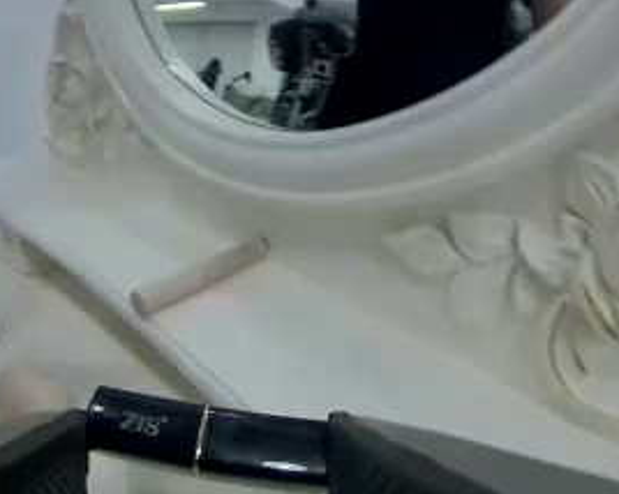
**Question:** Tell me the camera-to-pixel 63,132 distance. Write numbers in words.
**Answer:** Thirty-five centimetres.

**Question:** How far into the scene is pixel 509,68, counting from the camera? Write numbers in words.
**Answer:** Sixteen centimetres.

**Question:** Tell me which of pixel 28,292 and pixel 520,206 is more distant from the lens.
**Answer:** Pixel 28,292.

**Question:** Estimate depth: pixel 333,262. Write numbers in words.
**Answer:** Twenty-five centimetres.

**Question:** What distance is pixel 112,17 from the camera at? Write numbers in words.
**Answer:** Twenty-six centimetres.

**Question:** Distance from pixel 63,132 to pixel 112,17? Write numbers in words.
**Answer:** Seventeen centimetres.

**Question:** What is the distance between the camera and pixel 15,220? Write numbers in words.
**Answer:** Twenty-three centimetres.

